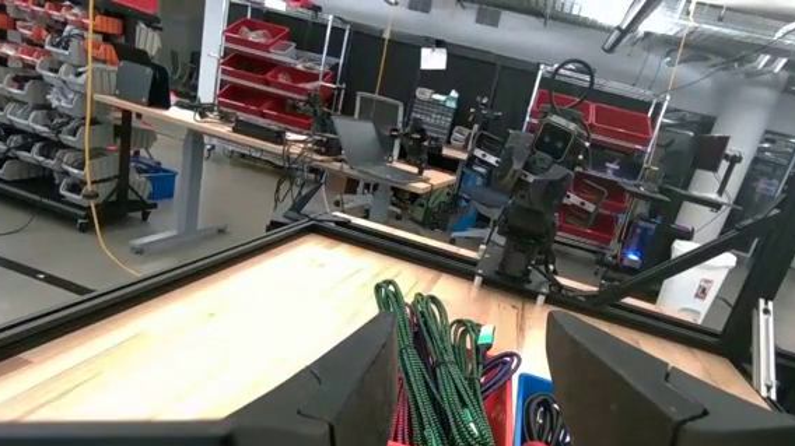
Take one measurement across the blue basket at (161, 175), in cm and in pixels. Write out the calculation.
Actual size: about 28.5 cm
Edge pixels: (150, 200), (155, 161)
Size in the image = sqrt((155 - 150)^2 + (200 - 161)^2) = 39 px
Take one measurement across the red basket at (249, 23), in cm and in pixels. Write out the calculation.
Actual size: about 59.9 cm
Edge pixels: (226, 28), (281, 40)
Size in the image = sqrt((281 - 226)^2 + (40 - 28)^2) = 56 px
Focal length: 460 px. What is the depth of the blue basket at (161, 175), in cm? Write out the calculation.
Distance from the camera = focal length * actual size / size in the image = 460 * 28.5 / 39 = 336.2 cm
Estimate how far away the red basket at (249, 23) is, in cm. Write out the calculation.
Distance from the camera = focal length * actual size / size in the image = 460 * 59.9 / 56 = 492.0 cm
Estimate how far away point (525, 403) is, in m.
0.378
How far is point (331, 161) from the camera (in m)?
2.101
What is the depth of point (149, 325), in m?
0.429
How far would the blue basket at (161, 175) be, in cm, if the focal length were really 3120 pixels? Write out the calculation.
Distance from the camera = focal length * actual size / size in the image = 3120 * 28.5 / 39 = 2280.0 cm
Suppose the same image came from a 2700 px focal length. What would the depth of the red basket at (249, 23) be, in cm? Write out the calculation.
Distance from the camera = focal length * actual size / size in the image = 2700 * 59.9 / 56 = 2888.0 cm
